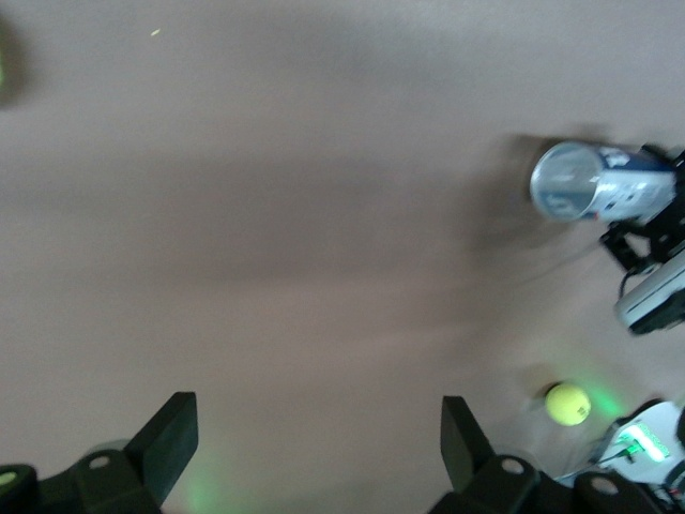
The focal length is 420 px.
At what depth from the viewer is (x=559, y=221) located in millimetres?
511

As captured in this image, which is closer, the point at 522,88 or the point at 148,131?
the point at 148,131

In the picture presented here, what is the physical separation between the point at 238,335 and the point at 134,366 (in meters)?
0.105

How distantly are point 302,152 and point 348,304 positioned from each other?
0.183 m

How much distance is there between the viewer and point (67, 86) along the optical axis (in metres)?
0.279

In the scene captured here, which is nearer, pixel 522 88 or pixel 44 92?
pixel 44 92

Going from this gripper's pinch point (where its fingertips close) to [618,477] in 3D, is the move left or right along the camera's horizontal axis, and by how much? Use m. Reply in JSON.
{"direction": "right", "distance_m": 0.075}

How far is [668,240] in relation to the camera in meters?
0.387

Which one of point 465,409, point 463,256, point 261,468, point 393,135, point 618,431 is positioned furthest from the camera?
point 618,431

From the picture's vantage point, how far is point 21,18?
25.5 centimetres

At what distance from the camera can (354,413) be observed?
57.3 centimetres

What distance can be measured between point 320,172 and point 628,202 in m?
0.299

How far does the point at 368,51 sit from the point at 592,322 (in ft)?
1.849

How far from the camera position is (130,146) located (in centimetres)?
31.0

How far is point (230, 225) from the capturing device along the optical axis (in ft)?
1.213

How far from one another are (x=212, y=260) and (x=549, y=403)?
0.631m

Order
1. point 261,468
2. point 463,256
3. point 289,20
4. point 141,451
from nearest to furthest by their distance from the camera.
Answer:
point 141,451 < point 289,20 < point 463,256 < point 261,468

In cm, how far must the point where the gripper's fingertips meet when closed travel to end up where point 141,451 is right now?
6.9

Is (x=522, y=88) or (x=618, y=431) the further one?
(x=618, y=431)

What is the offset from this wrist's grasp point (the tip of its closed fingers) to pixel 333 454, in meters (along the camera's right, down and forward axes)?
(-0.008, 0.220, 0.441)

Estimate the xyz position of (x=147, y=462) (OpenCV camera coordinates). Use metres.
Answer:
(-0.056, 0.056, 0.115)

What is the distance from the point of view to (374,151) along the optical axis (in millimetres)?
379

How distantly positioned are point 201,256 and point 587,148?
0.387 metres

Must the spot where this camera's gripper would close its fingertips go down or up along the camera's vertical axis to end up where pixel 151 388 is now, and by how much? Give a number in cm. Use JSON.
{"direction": "down", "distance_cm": 7.1}

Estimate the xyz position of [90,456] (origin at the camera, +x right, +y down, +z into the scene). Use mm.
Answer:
(-66, 51, 107)

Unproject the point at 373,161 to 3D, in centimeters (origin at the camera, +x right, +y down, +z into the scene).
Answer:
(2.5, -9.3, 38.4)

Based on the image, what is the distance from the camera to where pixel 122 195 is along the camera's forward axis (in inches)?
12.86
